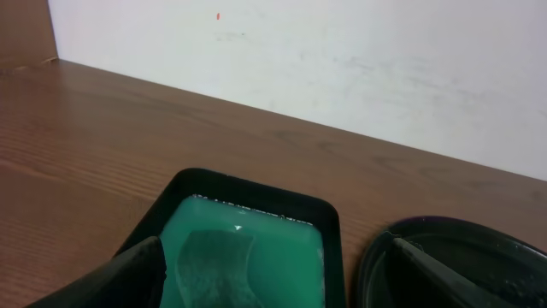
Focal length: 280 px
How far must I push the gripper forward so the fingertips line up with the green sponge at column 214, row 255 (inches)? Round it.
4
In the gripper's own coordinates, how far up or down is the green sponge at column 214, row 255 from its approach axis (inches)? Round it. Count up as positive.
-5
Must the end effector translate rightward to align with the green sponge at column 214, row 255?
no
